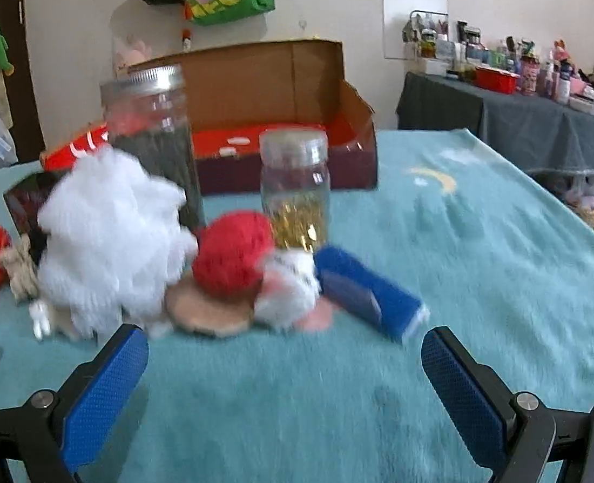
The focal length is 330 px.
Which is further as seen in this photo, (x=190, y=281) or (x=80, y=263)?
(x=190, y=281)

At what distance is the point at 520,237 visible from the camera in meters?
0.223

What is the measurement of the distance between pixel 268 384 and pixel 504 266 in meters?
0.170

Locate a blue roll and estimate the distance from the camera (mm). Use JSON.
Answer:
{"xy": [367, 294], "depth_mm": 165}

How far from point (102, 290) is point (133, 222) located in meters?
0.034

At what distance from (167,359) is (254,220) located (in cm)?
8.6

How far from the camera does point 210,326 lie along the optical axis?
0.155m

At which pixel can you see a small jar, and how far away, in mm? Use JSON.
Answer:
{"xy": [295, 189], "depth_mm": 192}

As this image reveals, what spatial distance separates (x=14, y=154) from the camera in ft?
3.293

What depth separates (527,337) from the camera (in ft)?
0.469

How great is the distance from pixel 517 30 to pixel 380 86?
766 mm

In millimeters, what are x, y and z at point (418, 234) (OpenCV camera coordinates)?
(89, -5, 235)

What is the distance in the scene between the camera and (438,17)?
106.8 cm

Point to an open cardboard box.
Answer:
[286, 127]

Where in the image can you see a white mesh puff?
(113, 246)

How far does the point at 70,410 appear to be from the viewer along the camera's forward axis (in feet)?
0.185

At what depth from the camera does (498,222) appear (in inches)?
9.64

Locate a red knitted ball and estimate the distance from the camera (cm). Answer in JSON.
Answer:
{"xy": [235, 259], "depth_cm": 15.8}

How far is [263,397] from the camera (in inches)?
5.16

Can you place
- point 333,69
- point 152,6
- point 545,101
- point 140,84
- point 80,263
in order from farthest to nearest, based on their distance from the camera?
point 152,6 > point 545,101 > point 333,69 > point 140,84 > point 80,263

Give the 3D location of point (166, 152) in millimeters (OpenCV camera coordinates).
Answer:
(-79, -54, 186)

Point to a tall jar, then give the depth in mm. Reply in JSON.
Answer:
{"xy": [154, 132], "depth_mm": 176}

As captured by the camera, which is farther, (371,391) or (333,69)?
(333,69)
